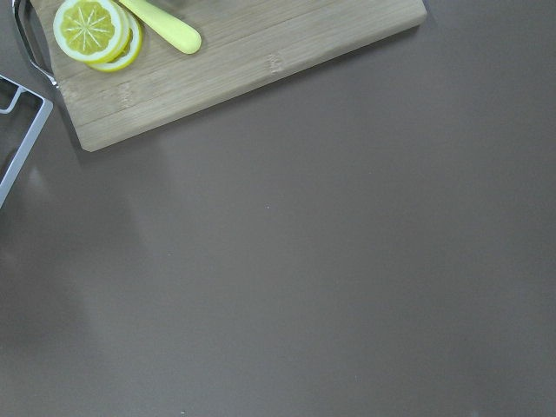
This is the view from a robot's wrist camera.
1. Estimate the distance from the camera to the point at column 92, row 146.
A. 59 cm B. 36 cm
B. 36 cm
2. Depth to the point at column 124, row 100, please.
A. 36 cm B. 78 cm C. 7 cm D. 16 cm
A. 36 cm
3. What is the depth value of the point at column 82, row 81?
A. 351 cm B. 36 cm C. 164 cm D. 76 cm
B. 36 cm
